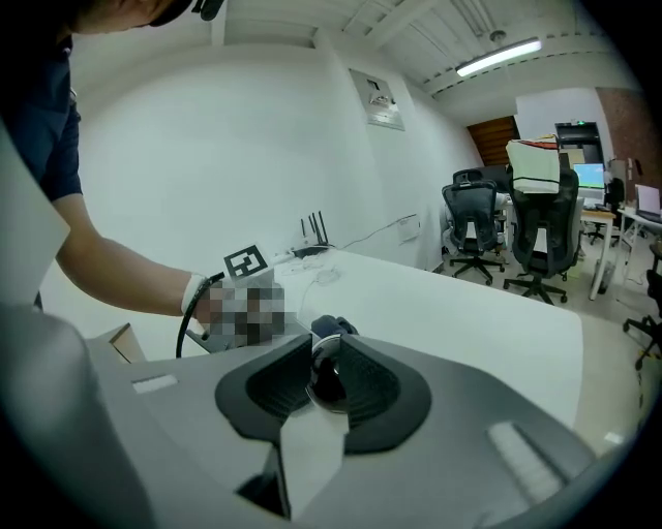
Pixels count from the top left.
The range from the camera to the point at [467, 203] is 44.0 inches.
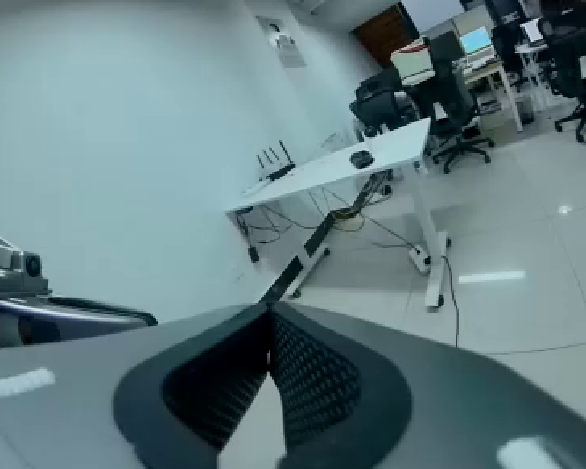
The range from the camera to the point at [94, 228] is 37.1 inches.
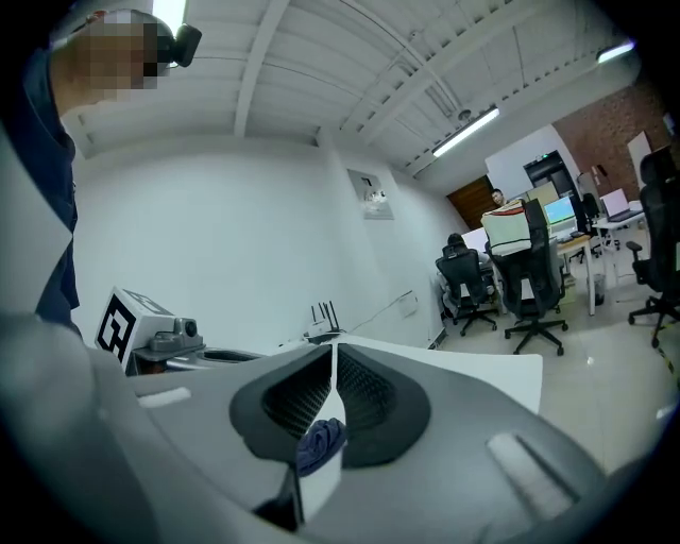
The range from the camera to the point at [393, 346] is 24.2 inches.
